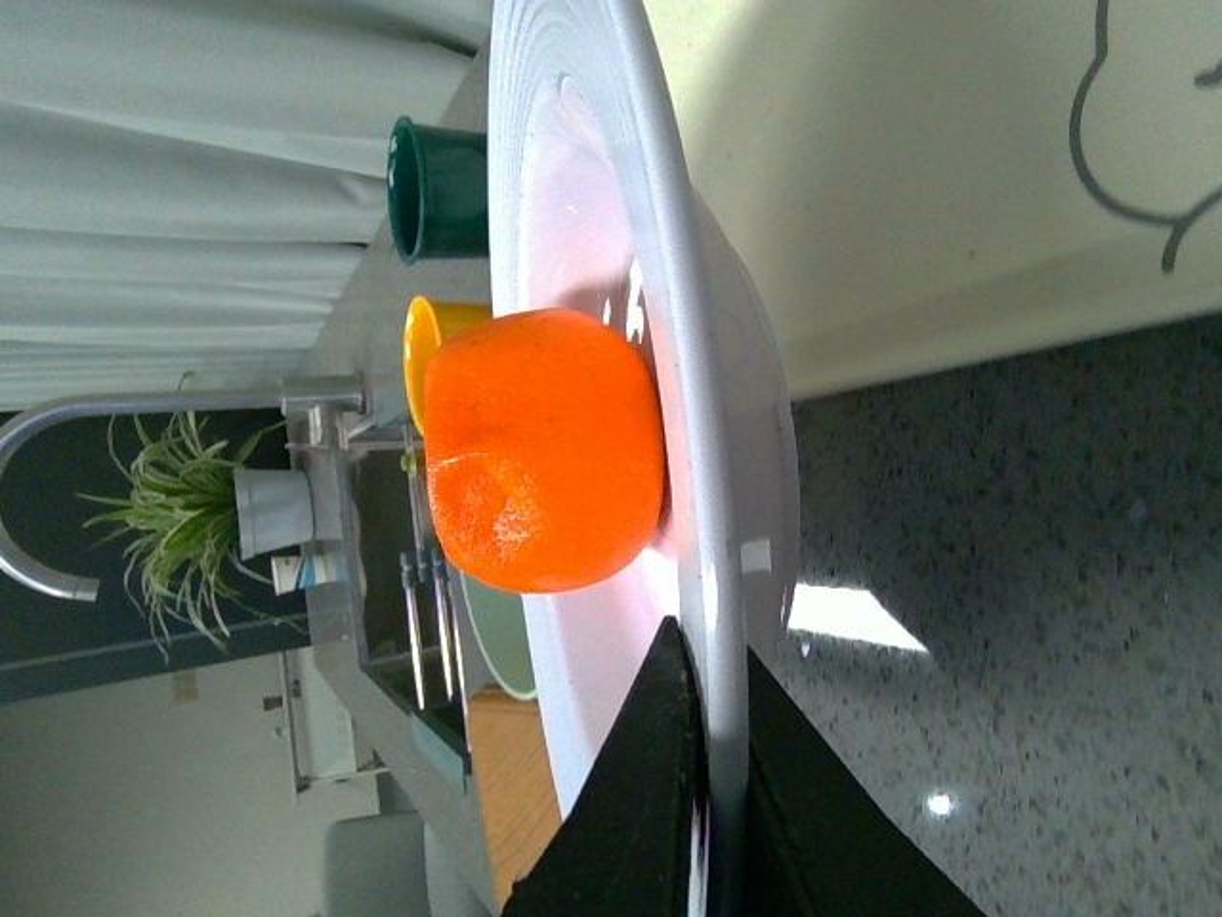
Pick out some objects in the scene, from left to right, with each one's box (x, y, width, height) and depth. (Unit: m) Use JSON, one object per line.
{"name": "white curtain", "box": [0, 0, 491, 409], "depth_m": 0.623}
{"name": "chrome faucet", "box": [0, 374, 367, 228], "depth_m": 0.889}
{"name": "green plant", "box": [82, 411, 199, 248], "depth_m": 1.341}
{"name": "white plant pot", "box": [233, 468, 82, 92], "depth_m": 1.436}
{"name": "dark green cup", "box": [388, 117, 101, 147], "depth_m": 0.393}
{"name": "yellow cup", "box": [403, 296, 90, 140], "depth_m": 0.394}
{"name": "orange fruit", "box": [424, 308, 240, 284], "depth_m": 0.135}
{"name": "wooden cutting board", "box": [466, 688, 95, 219], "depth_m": 0.502}

